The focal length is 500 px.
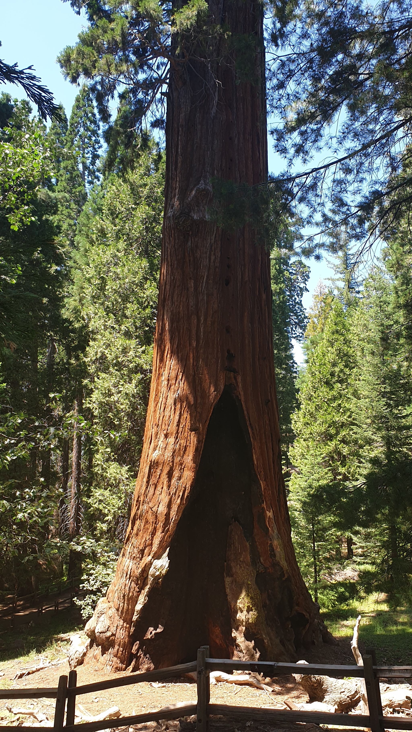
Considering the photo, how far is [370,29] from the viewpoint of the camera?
18.1 ft

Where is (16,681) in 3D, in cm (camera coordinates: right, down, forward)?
(-241, 402, 637)

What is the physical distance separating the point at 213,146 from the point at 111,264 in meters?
8.19

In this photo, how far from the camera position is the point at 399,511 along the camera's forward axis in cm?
805

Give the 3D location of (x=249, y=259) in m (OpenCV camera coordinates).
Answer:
(0.61, -1.50, 7.04)

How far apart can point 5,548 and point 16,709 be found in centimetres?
682

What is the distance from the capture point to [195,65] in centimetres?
739

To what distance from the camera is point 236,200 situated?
19.5 feet

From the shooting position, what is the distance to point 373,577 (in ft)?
39.5

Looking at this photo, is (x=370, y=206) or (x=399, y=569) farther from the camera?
(x=399, y=569)

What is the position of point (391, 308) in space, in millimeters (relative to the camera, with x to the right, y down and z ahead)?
(5845, -1821, 15742)

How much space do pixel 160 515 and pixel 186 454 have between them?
31.2 inches

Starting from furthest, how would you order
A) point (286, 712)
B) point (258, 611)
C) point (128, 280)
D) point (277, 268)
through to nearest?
1. point (277, 268)
2. point (128, 280)
3. point (258, 611)
4. point (286, 712)

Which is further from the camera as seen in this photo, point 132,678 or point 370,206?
point 370,206

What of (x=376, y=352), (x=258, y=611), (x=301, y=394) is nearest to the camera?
(x=258, y=611)

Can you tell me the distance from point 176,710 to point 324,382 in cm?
1630

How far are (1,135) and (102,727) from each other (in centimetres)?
1000

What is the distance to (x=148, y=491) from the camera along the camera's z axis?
619cm

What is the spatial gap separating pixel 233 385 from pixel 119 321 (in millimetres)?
8252

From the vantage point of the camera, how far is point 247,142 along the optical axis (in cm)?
741

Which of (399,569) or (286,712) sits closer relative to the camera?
(286,712)

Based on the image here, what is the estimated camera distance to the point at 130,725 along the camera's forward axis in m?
4.19

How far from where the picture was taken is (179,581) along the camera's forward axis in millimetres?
6008
